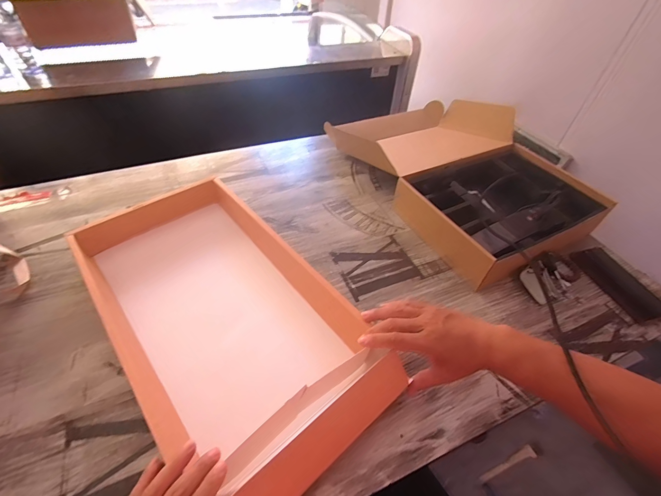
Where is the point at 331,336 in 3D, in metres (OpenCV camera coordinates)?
(0.002, 0.139, 0.518)

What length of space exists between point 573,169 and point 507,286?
1041mm

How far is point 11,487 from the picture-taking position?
369 mm

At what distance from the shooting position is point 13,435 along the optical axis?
40.1 cm

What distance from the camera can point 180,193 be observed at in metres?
0.662

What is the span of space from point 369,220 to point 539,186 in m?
0.384

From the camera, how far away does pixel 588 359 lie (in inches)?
15.26

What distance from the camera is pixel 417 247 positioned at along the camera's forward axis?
0.660 m

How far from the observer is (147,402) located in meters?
0.385

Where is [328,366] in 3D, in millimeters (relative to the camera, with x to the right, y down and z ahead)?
(-2, 176, 486)

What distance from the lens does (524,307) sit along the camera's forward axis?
574 millimetres

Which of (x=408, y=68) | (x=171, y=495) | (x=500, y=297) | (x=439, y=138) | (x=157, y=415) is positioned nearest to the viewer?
(x=171, y=495)

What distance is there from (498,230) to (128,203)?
0.760m

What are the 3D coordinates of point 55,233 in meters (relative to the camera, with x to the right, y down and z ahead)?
(-0.536, -0.028, 0.639)

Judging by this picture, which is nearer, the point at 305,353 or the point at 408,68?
the point at 305,353

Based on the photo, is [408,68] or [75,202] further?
[408,68]

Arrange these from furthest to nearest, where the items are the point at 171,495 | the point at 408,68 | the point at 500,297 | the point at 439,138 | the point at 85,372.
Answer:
the point at 408,68 → the point at 439,138 → the point at 500,297 → the point at 85,372 → the point at 171,495

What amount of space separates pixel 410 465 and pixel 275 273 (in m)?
0.353

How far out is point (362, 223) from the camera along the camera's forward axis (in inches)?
27.45

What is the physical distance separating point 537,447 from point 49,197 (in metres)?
1.550

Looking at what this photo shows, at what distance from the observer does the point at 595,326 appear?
0.556 m

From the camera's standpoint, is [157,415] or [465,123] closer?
[157,415]

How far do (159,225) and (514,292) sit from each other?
2.275 feet
